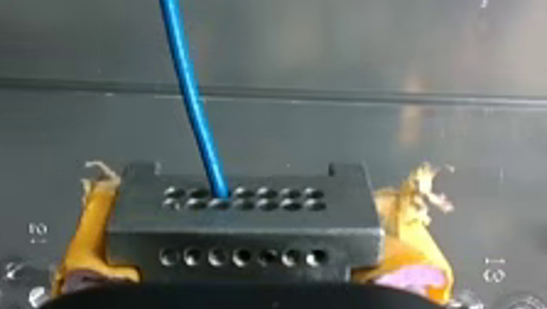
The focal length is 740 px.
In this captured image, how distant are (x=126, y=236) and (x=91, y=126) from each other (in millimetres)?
147

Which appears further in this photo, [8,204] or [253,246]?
[8,204]

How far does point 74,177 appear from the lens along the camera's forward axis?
10.32 inches

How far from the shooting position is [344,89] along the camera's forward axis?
0.239 m

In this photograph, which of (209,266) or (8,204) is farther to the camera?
(8,204)

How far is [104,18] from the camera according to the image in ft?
0.812

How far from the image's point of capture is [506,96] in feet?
0.757

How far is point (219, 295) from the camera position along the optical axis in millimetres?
87

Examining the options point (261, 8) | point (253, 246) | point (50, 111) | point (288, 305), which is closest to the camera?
point (288, 305)

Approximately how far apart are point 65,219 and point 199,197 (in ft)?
0.503

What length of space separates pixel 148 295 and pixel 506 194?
175 millimetres

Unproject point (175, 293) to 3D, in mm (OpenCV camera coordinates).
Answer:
(-12, 16, 87)

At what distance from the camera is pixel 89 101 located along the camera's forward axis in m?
0.255

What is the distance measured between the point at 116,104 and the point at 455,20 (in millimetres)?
114

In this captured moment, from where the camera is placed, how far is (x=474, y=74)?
0.231 meters

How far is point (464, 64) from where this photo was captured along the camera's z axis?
9.08 inches

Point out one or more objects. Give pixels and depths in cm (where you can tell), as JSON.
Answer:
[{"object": "blue cable", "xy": [175, 20]}, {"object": "dark grey connector", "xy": [239, 214], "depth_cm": 12.1}]

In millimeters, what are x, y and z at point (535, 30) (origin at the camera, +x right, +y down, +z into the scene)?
(78, -37, 225)
